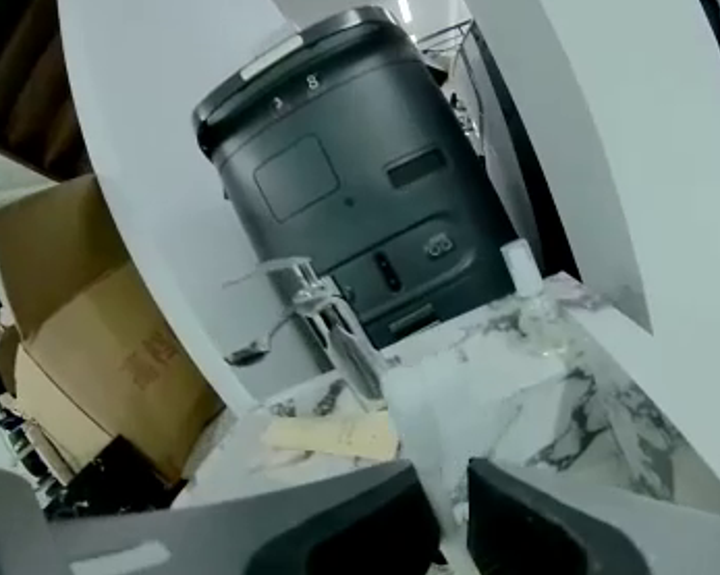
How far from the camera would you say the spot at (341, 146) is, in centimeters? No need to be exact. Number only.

59

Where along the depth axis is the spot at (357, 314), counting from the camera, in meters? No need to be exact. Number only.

0.66

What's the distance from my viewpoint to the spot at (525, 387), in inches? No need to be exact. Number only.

9

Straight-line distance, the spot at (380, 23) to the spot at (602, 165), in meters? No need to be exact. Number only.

0.50

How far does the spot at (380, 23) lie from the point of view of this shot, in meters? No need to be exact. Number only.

0.51

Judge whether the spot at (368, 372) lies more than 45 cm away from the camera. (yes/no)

no

